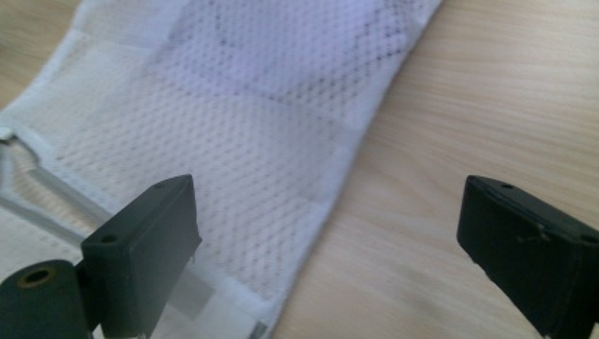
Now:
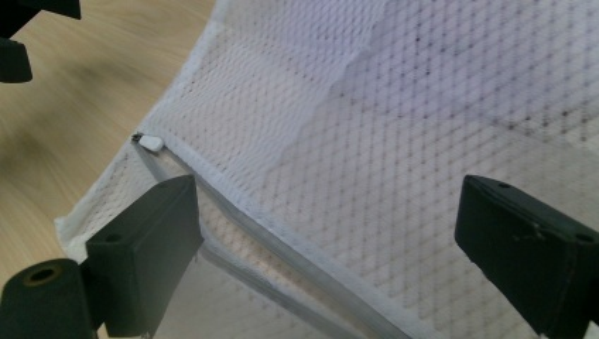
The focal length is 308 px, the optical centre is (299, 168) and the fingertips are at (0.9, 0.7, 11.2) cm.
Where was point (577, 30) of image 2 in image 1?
[307, 27]
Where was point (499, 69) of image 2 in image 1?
[266, 57]
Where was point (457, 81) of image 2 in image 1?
[240, 66]
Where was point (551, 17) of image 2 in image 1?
[294, 19]
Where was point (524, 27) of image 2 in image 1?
[280, 25]
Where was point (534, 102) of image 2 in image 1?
[288, 80]
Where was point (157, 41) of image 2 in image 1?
[31, 51]
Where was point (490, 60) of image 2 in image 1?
[261, 50]
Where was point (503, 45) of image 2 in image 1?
[268, 39]
